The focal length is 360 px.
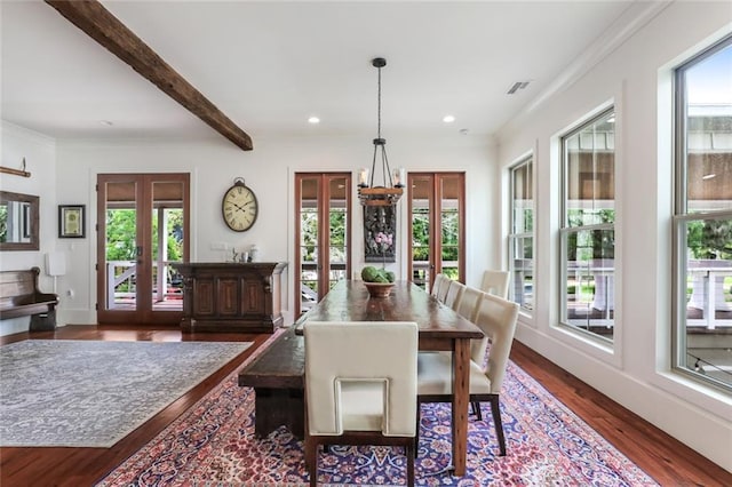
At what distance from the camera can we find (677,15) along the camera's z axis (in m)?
2.23

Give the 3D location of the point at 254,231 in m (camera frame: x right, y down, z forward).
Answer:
(-1.70, -0.18, 5.49)

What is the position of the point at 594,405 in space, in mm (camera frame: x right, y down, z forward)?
(1701, 1207, 2688)

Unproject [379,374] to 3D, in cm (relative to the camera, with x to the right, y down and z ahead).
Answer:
(6, 57, 156)

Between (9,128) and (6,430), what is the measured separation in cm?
453

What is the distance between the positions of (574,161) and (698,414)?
2410 mm

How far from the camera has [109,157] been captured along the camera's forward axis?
5.61 m

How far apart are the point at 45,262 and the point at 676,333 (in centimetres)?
745

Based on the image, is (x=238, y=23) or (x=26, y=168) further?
(x=26, y=168)

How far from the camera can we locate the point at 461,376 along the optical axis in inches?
71.5

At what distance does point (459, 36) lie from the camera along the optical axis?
2787mm

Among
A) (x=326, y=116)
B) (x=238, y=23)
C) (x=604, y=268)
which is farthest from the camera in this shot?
(x=326, y=116)

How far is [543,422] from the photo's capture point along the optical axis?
94.4 inches

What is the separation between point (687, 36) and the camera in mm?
2170

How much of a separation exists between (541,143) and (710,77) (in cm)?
186

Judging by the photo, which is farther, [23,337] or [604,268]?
[23,337]

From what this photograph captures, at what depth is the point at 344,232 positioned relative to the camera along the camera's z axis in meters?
5.49

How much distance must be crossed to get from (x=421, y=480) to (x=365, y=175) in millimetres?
2252

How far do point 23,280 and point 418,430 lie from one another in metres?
5.98

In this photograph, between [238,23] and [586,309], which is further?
[586,309]

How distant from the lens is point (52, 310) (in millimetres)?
5152

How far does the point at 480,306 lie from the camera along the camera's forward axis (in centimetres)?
235

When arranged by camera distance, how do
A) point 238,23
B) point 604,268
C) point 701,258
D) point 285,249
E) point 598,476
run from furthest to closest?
point 285,249
point 604,268
point 238,23
point 701,258
point 598,476
